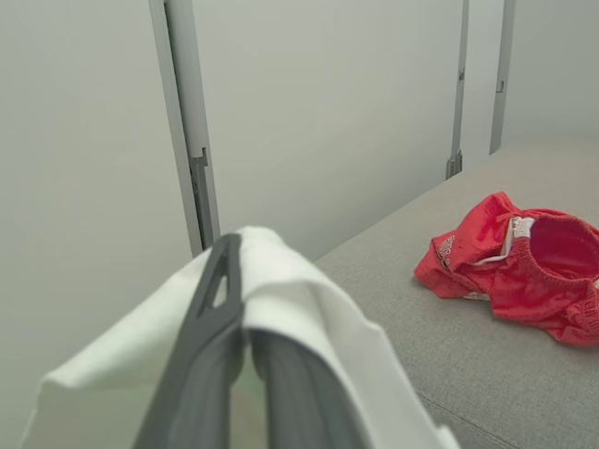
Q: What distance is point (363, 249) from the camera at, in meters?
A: around 0.710 meters
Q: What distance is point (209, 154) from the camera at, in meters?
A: around 0.779 meters
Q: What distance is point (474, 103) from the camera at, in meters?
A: around 1.419 meters
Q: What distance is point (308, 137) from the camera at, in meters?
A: around 0.967 meters
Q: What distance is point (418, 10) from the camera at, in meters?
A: around 1.152 meters
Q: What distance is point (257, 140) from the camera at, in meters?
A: around 0.857 meters
